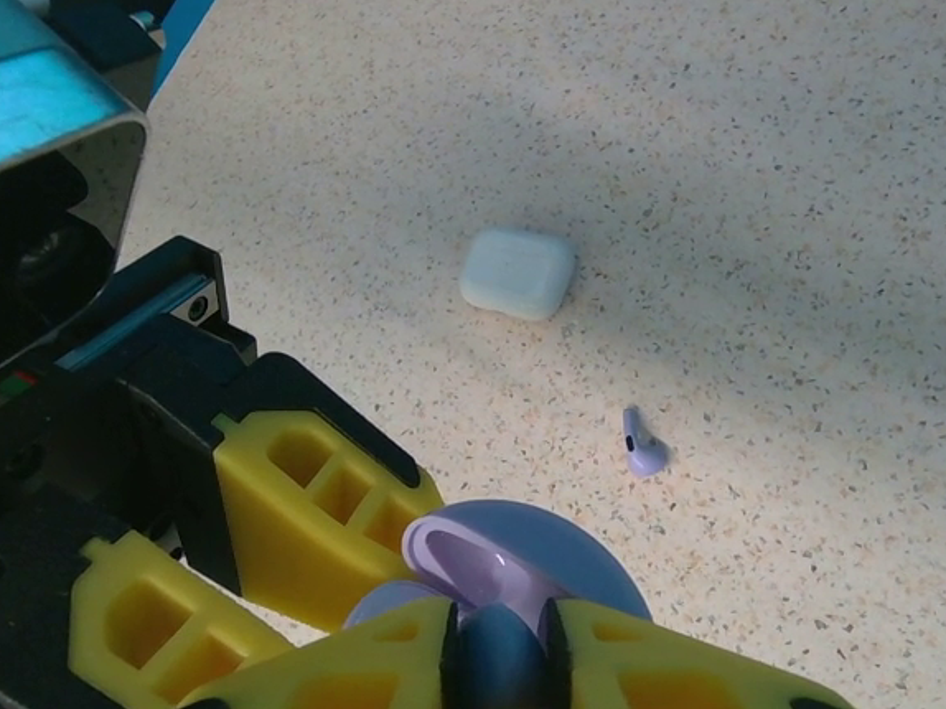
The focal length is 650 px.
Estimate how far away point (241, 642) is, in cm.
9.8
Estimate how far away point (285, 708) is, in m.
0.063
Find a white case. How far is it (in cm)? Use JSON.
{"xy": [516, 272], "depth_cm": 32.6}
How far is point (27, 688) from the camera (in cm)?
8.4
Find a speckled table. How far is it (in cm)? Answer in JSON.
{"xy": [823, 190], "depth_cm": 29.1}
